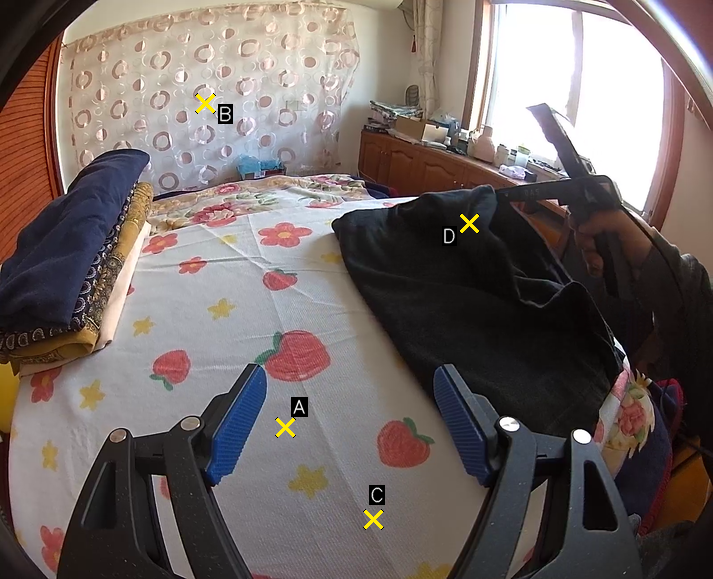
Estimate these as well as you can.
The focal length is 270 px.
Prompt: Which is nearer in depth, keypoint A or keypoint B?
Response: Keypoint A, by the look of it.

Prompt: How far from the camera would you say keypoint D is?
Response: Close to 0.274 meters.

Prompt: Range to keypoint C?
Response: Around 0.112 meters.

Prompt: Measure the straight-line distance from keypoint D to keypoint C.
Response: They're about 0.284 meters apart.

